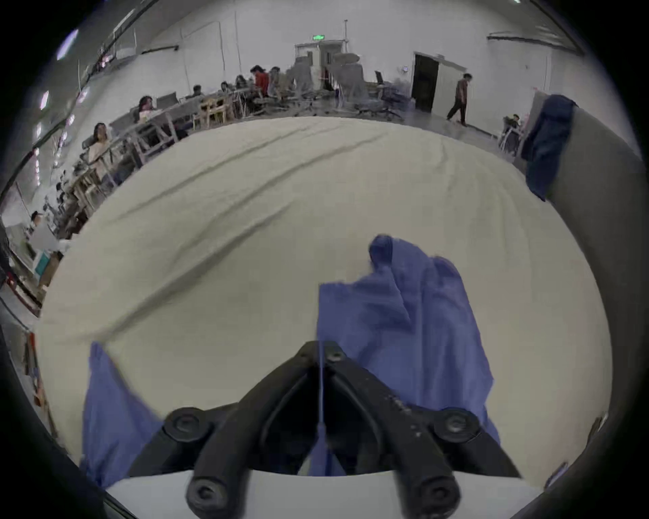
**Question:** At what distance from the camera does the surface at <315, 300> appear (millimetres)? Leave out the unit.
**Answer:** 192

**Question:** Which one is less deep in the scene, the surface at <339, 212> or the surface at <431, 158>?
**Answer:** surface at <339, 212>

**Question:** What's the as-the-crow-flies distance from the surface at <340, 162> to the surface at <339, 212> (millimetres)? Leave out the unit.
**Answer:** 179

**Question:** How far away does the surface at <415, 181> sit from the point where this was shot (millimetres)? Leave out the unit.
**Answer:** 343

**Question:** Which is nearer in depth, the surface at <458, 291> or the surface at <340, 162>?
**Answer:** surface at <458, 291>

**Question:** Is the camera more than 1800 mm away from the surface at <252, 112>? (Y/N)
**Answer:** Y.

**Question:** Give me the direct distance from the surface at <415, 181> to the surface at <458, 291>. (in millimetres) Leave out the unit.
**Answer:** 273

